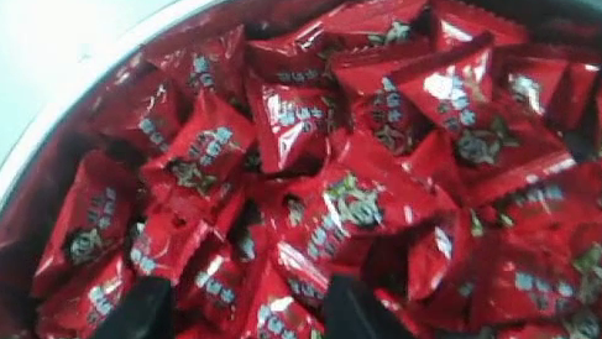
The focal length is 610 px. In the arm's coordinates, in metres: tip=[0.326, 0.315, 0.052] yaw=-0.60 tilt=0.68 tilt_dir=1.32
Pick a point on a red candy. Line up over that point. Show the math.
Red candy: pixel (286, 337)
Spot straight below the gripper: (294, 321)
Error right in the image: about -0.002 m
Error up in the image: about -0.004 m
Image right, in the arm's axes = (cos(yaw), sin(yaw)) = (cos(-0.60), sin(-0.60)) = (0.825, -0.565)
Image up, in the arm's axes = (-sin(yaw), cos(yaw)) = (0.565, 0.825)
Move = error right * image right + error up * image up = -0.002 * (0.825, -0.565) + (-0.004) * (0.565, 0.825) = (-0.004, -0.002) m
New position = tip + move = (0.326, 0.315) + (-0.004, -0.002) = (0.322, 0.313) m
Distance to move = sqrt((-0.004)^2 + (-0.002)^2) = 0.004 m
Already lined up (within 0.02 m)? 0.004 < 0.02, so yes
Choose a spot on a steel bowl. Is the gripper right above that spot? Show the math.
Steel bowl: pixel (9, 176)
Spot straight below the gripper: (294, 321)
Error right in the image: about -0.085 m
Error up in the image: about 0.041 m
Image right, in the arm's axes = (cos(yaw), sin(yaw)) = (cos(-0.60), sin(-0.60)) = (0.825, -0.565)
Image up, in the arm's axes = (-sin(yaw), cos(yaw)) = (0.565, 0.825)
Move = error right * image right + error up * image up = -0.085 * (0.825, -0.565) + 0.041 * (0.565, 0.825) = (-0.047, 0.082) m
New position = tip + move = (0.326, 0.315) + (-0.047, 0.082) = (0.279, 0.397) m
Distance to move = sqrt((-0.047)^2 + 0.082^2) = 0.095 m
Lined up (within 0.02 m)? 0.095 >= 0.02, so no
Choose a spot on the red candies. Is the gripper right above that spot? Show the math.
Red candies: pixel (354, 201)
Spot straight below the gripper: (294, 321)
Error right in the image: about 0.017 m
Error up in the image: about 0.031 m
Image right, in the arm's axes = (cos(yaw), sin(yaw)) = (cos(-0.60), sin(-0.60)) = (0.825, -0.565)
Image up, in the arm's axes = (-sin(yaw), cos(yaw)) = (0.565, 0.825)
Move = error right * image right + error up * image up = 0.017 * (0.825, -0.565) + 0.031 * (0.565, 0.825) = (0.032, 0.016) m
New position = tip + move = (0.326, 0.315) + (0.032, 0.016) = (0.358, 0.331) m
Distance to move = sqrt(0.032^2 + 0.016^2) = 0.036 m
Lined up (within 0.02 m)? 0.036 >= 0.02, so no
